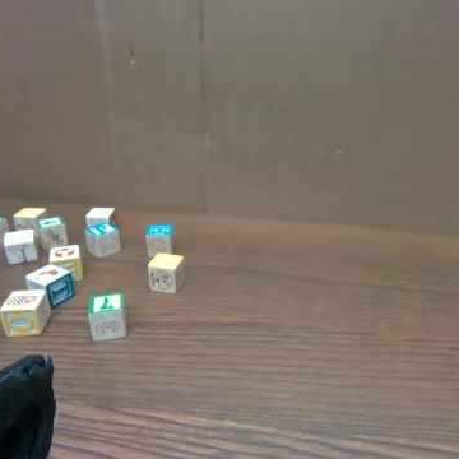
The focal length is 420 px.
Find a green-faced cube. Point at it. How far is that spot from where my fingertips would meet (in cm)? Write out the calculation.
Where the fingertips would meet: pixel (273, 379), depth ≈ 9.5 cm
Green-faced cube: pixel (106, 310), depth ≈ 36.8 cm
Ahead = object depth - fingertip depth = 36.8 - 9.5 = 27.3 cm
Right of the fingertips ≈ -14.9 cm
Down from the fingertips ≈ 3.9 cm
Straight-line distance = √(ahead² + right² + down²) = √(27.3² + (-14.9)² + 3.9²) = 31.3 cm
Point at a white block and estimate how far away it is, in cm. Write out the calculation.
Position in the image: (166, 267)
Opposite edges: (166, 254), (166, 291)
Size in pixels = 291 - 254 = 37 px
Actual size ≈ 4.0 cm
Distance from the camera = focal length · actual size / size in pixels = 420 · 4.0 / 37 = 45.4 cm
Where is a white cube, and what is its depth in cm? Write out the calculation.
Position in the image: (18, 240)
Opposite edges: (17, 230), (23, 262)
Size in pixels = √((23 - 17)² + (262 - 230)²) = 33 px
Actual size ≈ 3.8 cm
Distance from the camera = focal length · actual size / size in pixels = 420 · 3.8 / 33 = 48.4 cm
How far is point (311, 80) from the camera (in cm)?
55.1
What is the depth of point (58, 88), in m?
0.595
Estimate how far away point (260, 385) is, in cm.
33.7
